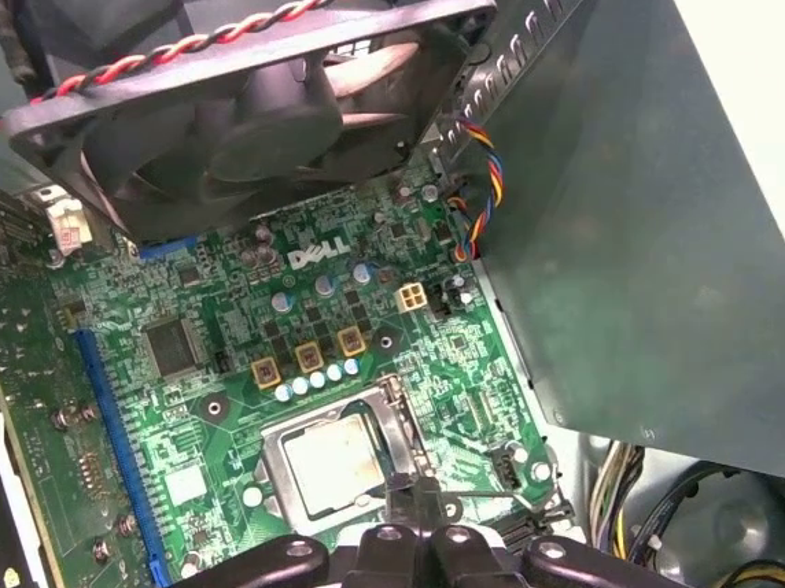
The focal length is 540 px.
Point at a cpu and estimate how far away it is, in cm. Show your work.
Location: (334, 463)
Endpoints: (319, 425), (351, 504)
Apparent size = sqrt((351 - 319)^2 + (504 - 425)^2) = 85 px
Physical size ≈ 3.4 cm
Depth = focal length * physical size / apparent size = 540 * 3.4 / 85 = 21.6 cm
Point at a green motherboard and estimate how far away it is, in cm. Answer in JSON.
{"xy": [217, 399], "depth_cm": 21.9}
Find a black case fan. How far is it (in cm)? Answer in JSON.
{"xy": [238, 96], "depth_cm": 12.1}
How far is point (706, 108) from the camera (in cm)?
11.5
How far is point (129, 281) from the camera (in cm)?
22.0
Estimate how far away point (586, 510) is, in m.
0.244
